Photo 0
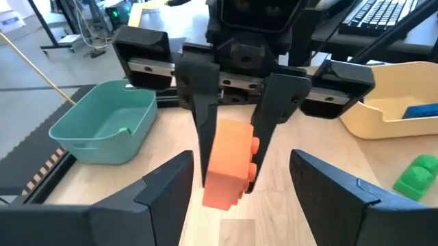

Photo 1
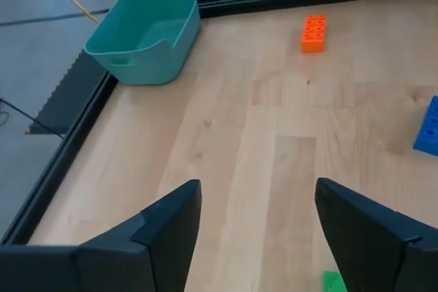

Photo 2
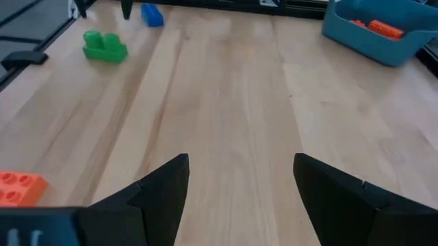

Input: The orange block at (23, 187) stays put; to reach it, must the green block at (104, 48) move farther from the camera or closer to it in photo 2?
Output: closer
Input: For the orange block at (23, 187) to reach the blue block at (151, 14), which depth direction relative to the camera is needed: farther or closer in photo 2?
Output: farther
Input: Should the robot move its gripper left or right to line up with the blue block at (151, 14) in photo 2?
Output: left
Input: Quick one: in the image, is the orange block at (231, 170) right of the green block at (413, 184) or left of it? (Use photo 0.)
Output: left
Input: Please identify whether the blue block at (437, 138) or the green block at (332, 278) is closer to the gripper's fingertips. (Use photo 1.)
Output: green block
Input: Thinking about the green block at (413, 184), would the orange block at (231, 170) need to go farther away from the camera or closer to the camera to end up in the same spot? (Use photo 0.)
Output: farther
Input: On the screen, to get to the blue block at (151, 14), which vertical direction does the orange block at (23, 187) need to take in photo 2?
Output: up
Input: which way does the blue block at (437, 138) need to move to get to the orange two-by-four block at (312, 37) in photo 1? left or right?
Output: left
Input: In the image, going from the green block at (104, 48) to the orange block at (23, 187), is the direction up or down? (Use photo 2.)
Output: down
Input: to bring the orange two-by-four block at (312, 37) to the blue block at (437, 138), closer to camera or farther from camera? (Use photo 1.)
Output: closer
